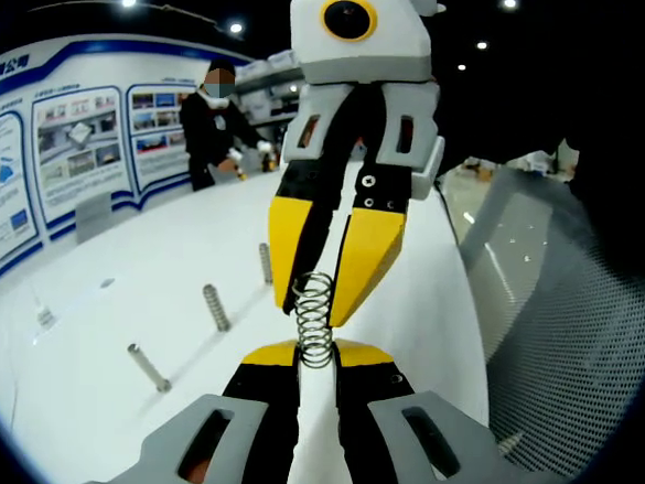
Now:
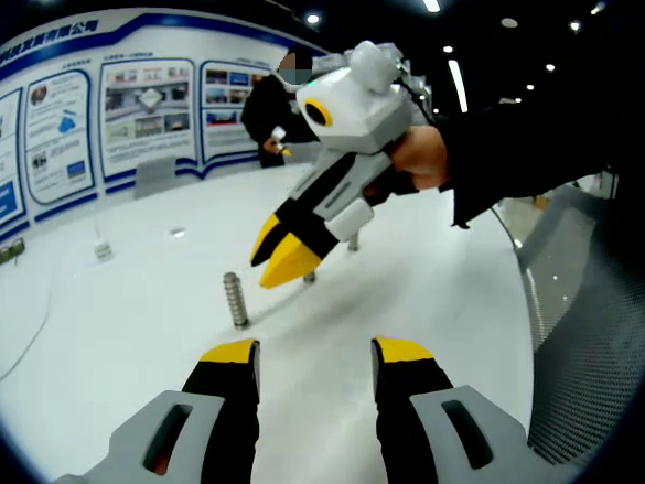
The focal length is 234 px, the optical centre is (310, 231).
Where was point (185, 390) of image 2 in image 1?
on the gripper
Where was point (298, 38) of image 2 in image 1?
[221, 49]
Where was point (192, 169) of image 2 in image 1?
[129, 201]
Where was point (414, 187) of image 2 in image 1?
moved
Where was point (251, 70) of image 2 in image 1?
[177, 88]
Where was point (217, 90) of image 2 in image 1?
[145, 115]
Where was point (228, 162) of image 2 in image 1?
[162, 189]
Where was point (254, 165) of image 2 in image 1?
[186, 189]
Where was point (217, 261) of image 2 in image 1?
[140, 316]
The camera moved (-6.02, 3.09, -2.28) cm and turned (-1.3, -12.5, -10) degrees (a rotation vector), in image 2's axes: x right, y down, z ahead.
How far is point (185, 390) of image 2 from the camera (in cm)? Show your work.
In image 1: it moves with the camera, so can't triangulate
Depth ≈ 5.8 cm
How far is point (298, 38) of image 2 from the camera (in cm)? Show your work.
In image 1: (221, 49)
Lens distortion: too large to triangulate
Depth ≈ 244.9 cm
